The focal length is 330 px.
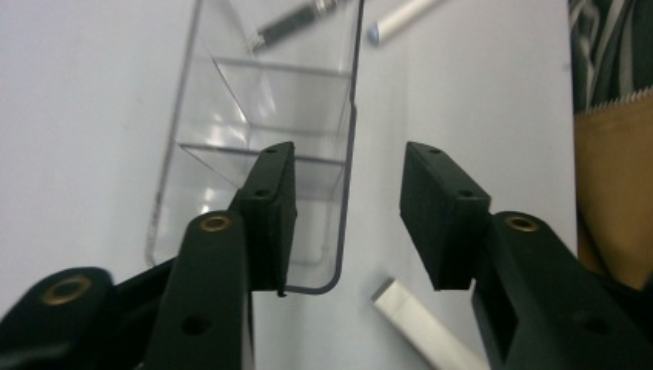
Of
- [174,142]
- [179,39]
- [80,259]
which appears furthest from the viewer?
[179,39]

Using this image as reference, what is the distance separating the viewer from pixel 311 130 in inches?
8.50

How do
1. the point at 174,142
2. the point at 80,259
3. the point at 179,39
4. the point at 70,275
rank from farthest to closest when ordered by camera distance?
the point at 179,39 → the point at 80,259 → the point at 174,142 → the point at 70,275

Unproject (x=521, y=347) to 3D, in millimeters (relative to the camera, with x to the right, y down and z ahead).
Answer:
(34, 28, 57)

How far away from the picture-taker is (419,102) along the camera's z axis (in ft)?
0.72

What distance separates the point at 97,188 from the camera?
0.678 ft

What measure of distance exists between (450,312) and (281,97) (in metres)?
0.17

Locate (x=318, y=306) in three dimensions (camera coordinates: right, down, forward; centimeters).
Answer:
(-0.4, 7.2, 19.8)

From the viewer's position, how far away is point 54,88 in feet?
0.71

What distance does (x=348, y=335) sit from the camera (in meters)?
0.20

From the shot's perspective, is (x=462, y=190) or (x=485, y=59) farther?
(x=485, y=59)

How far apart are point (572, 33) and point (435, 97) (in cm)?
16.8

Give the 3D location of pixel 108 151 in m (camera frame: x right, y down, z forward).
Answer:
(-0.138, -0.021, 0.211)

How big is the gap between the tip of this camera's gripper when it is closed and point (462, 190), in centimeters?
4.1

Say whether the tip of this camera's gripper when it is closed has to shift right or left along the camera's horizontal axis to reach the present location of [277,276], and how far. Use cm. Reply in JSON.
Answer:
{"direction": "left", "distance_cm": 2.3}

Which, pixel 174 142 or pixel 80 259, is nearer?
pixel 174 142

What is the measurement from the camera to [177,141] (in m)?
0.11

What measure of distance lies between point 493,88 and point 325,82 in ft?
0.37

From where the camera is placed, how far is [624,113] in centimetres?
22.4

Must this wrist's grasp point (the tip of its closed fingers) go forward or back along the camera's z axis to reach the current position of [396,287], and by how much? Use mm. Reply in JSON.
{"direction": "forward", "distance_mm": 69}

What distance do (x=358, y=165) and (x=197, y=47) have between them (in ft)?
0.40

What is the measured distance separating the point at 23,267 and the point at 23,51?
0.14 m

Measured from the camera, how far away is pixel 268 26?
0.22 meters

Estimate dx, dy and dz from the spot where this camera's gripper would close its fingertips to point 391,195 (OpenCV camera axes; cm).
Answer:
(3.1, 0.0, 9.8)

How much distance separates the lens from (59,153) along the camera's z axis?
20.9 centimetres

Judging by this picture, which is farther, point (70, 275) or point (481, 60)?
point (481, 60)
